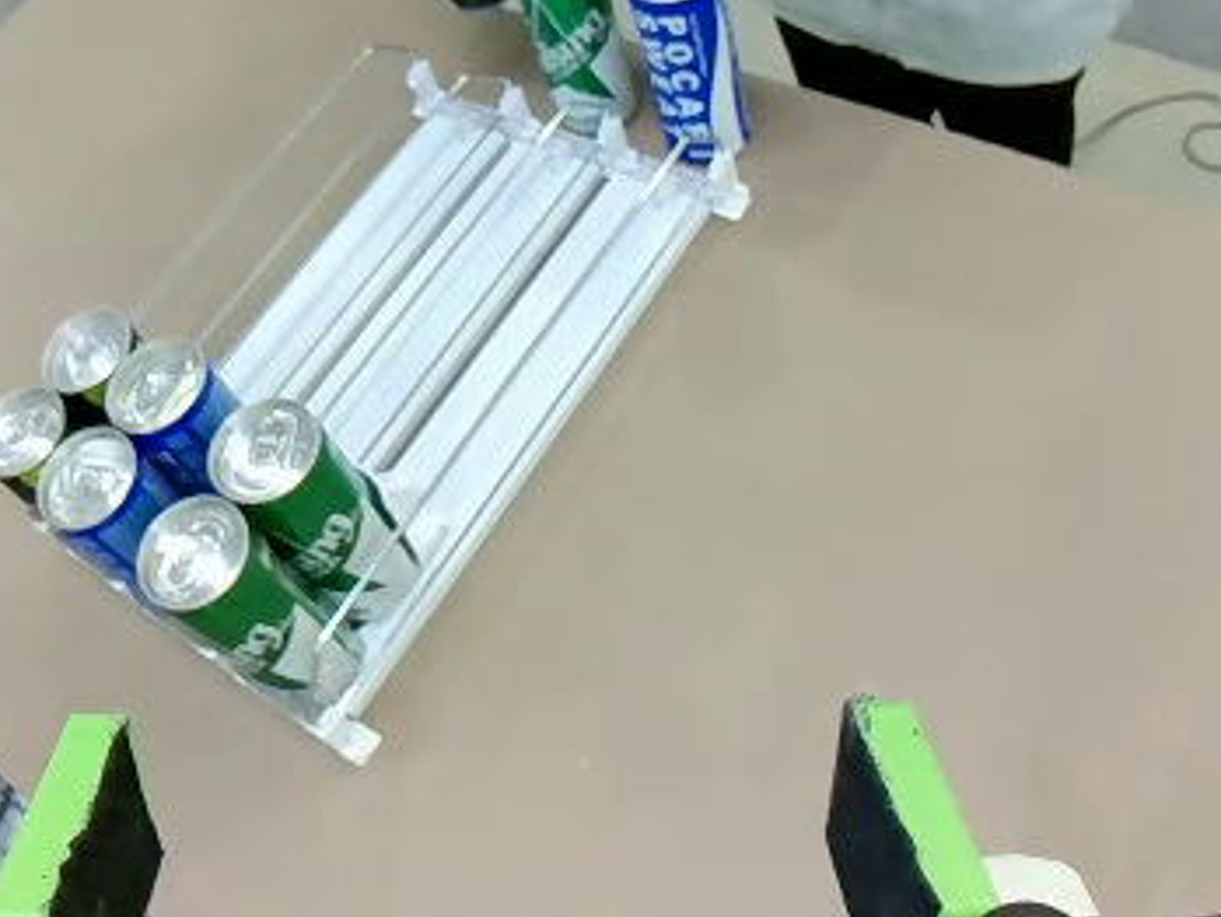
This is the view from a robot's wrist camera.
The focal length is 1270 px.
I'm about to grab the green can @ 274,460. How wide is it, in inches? 1.9 in
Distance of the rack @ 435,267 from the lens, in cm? 74.2 cm
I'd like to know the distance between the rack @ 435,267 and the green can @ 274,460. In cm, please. 24.5 cm
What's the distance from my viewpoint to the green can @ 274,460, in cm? 52.2 cm
